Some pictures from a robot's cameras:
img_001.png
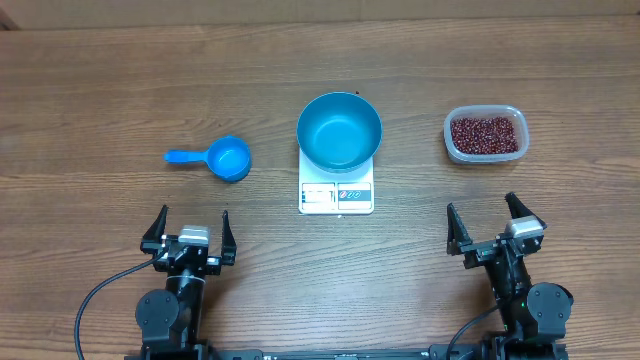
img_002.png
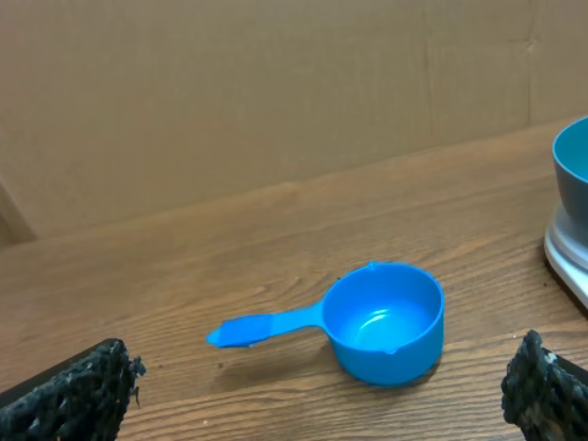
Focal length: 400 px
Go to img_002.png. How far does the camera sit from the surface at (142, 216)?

654 mm

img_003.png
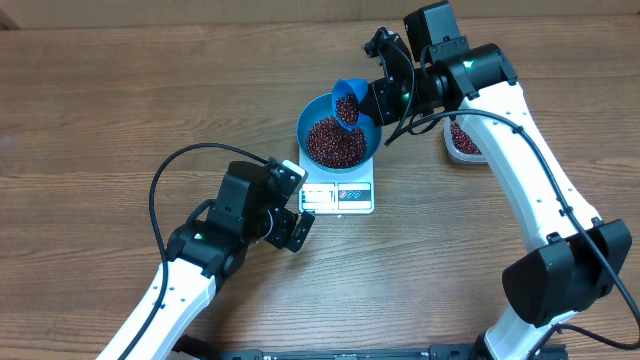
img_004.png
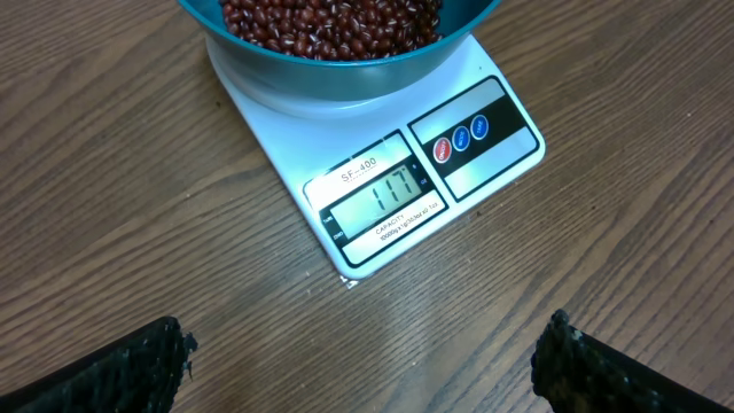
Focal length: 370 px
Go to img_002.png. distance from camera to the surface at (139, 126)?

589 mm

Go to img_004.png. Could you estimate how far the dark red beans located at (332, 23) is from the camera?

194 mm

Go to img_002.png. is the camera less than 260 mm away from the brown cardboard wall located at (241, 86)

nope

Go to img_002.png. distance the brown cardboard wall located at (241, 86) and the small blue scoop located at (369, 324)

385 mm

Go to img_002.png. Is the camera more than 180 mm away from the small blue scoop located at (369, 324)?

yep

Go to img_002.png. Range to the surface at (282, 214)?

530 mm

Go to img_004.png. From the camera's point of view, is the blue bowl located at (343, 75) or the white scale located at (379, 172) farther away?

the white scale

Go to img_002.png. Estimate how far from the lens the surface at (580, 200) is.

251 mm

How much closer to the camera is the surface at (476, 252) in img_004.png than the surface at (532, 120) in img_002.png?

336 mm

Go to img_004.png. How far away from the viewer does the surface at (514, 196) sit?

241 mm

